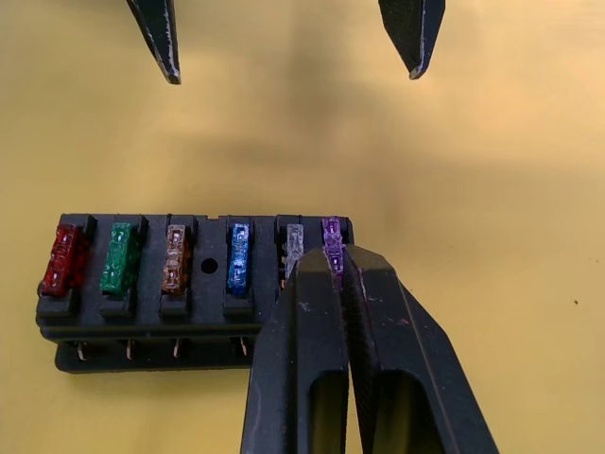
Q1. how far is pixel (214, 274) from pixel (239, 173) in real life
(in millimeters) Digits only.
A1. 61

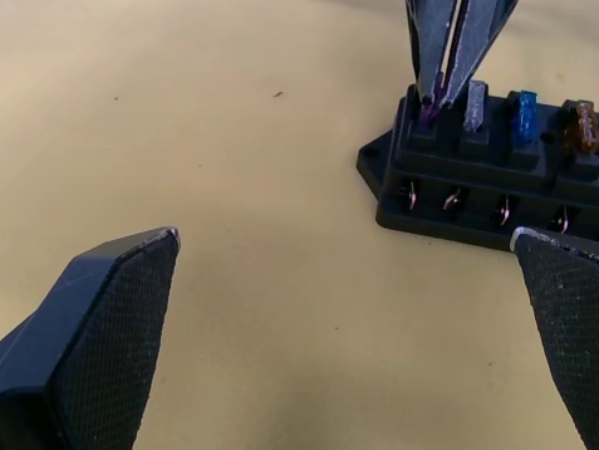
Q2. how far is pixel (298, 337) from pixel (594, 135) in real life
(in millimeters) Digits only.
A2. 104

